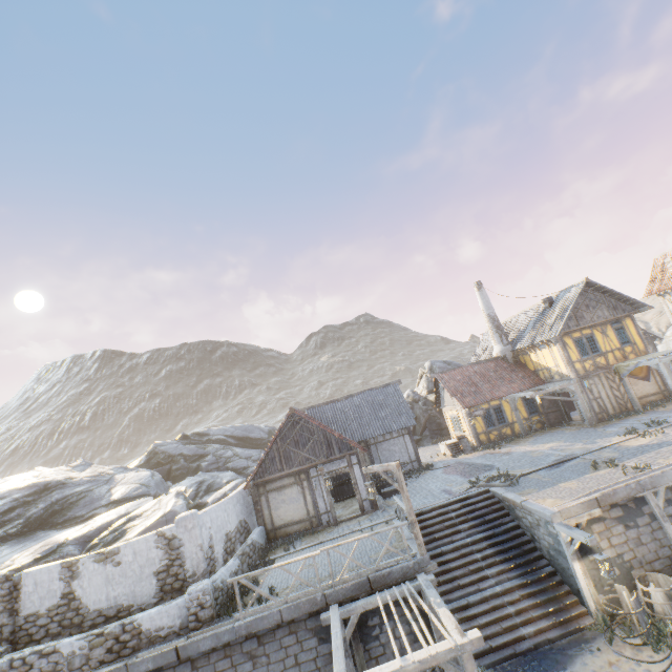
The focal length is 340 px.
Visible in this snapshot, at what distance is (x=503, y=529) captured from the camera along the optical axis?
44.5 feet

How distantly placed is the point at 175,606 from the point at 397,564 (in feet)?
23.3

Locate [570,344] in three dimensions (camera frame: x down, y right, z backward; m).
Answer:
(0.59, 15.39, -22.03)

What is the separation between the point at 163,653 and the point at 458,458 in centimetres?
1837

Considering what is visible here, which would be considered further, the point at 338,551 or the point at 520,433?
the point at 520,433

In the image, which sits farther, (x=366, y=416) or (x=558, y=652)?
(x=366, y=416)

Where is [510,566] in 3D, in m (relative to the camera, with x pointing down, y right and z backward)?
(8.48, 6.43, -12.36)

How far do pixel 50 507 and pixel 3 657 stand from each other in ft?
41.2

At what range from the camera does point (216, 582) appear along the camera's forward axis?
37.5 feet

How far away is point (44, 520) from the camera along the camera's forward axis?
19750mm

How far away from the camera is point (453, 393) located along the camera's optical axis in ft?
80.4

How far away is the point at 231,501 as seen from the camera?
49.3 ft

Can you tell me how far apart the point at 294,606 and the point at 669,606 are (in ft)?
35.5

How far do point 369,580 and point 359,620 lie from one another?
1.16m

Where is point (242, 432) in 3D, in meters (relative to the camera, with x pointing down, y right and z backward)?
(10.57, -10.34, -36.97)

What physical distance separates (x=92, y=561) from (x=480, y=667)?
12.9m

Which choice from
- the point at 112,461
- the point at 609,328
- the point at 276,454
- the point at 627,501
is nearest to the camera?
the point at 627,501

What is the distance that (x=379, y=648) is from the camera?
401 inches

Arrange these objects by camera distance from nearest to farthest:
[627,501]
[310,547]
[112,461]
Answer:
1. [627,501]
2. [310,547]
3. [112,461]

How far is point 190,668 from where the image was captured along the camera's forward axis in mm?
9984

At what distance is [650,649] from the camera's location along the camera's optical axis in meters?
9.25

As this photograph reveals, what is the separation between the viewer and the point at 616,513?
1162 cm

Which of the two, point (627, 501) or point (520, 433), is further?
point (520, 433)
